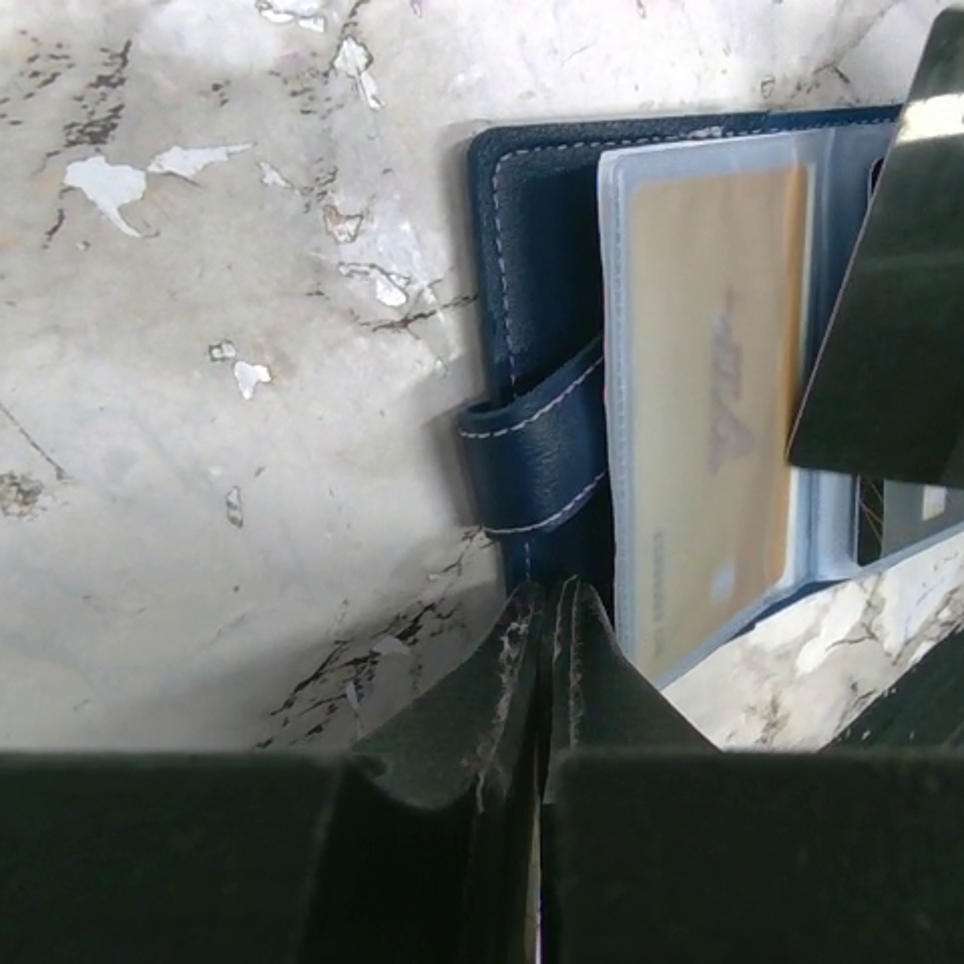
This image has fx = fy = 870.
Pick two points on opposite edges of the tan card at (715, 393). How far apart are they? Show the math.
Physical span ≈ 8.6 cm
Opposite edges: (714, 634), (717, 178)
Span in pixels = √((717 − 714)² + (634 − 178)²) = 456 px
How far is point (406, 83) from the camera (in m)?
0.12
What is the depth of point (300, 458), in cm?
12.4
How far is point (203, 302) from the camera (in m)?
0.11
